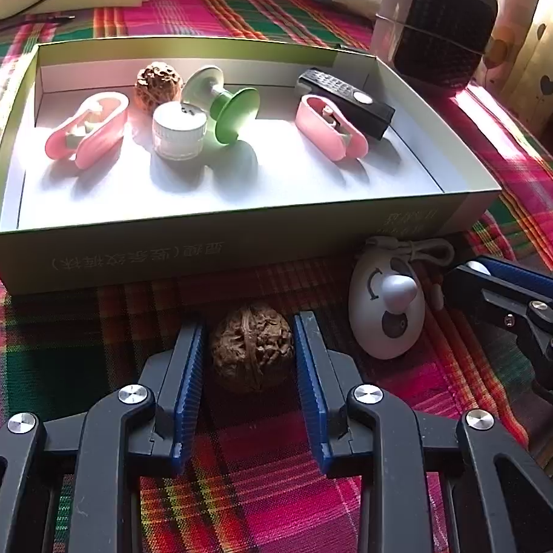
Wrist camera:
If the image centre were the origin and the x-axis pointed left, would the black remote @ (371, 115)'s x value be positive or negative?
negative

Suppose the robot is aiming for the pink clip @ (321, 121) but is positioned above the white cap @ (176, 123) by mistake. To fix this, should it move right or left?
right

If the photo were rotated 180 degrees, which side would the white cap @ (176, 123) end up on, right or left?
right

